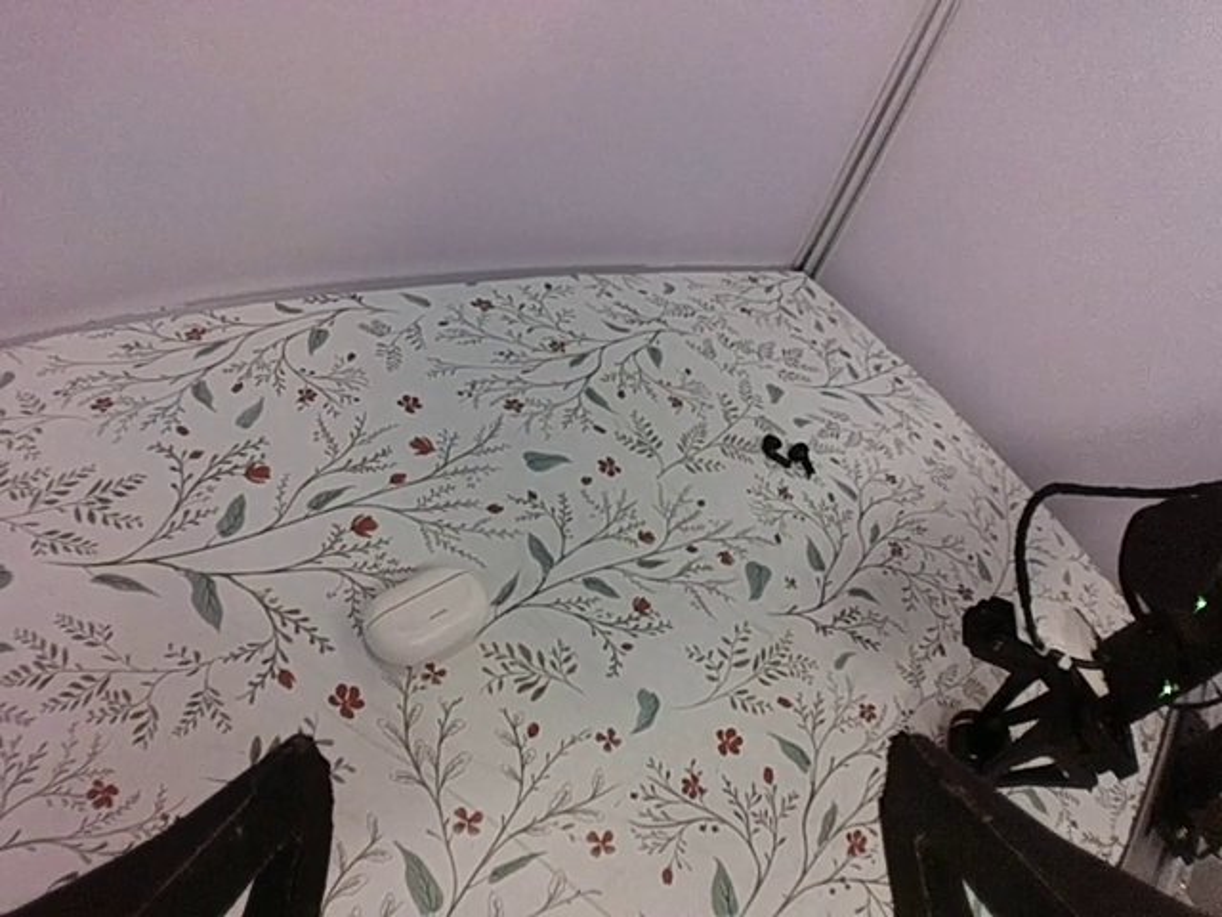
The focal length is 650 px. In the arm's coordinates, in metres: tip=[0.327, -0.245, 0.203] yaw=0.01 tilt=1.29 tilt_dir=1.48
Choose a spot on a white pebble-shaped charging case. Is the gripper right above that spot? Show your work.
White pebble-shaped charging case: pixel (434, 612)
Going straight down, the gripper lands at: (450, 905)
Gap right in the image ≈ -0.026 m
Gap up in the image ≈ 0.132 m
Image right, in the arm's axes = (cos(yaw), sin(yaw)) = (cos(0.01), sin(0.01)) = (1.000, 0.010)
Image up, in the arm's axes = (-sin(yaw), cos(yaw)) = (-0.010, 1.000)
Move = gap right × image right + gap up × image up = -0.026 × (1.000, 0.010) + 0.132 × (-0.010, 1.000) = (-0.027, 0.132) m
Goal = tip + move = (0.327, -0.245) + (-0.027, 0.132) = (0.300, -0.113) m
Distance to move = √((-0.027)² + 0.132²) = 0.135 m
Lined up (within 0.02 m)? 0.135 ≥ 0.02, so no
